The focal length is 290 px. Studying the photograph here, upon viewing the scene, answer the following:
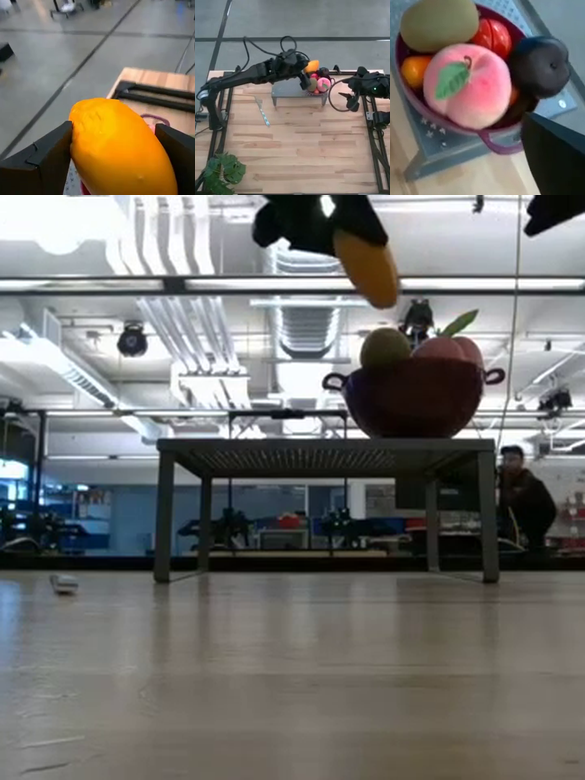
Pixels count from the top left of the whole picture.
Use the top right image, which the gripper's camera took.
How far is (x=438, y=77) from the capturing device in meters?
0.216

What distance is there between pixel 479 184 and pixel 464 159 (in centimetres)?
4.1

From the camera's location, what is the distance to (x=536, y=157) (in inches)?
3.98

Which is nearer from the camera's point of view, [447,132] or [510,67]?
[510,67]

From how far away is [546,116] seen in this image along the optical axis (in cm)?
37.6

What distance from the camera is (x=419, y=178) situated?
1.341 ft

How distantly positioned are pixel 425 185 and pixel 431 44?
0.788 ft

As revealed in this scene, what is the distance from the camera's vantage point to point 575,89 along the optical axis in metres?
1.858

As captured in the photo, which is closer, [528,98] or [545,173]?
[545,173]

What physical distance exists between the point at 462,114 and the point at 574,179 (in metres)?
0.152

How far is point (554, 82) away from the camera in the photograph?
255 mm

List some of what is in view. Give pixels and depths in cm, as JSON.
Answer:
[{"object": "bowl", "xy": [494, 133], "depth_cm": 25.1}]

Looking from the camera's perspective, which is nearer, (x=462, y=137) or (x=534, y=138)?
(x=534, y=138)

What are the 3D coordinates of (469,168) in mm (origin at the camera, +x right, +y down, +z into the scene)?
(-29, 108, 449)

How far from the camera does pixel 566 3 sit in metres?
2.249

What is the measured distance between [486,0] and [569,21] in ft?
6.102

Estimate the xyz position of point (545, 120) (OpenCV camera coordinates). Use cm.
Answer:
(1.9, 0.7, 10.3)

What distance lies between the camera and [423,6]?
9.38 inches
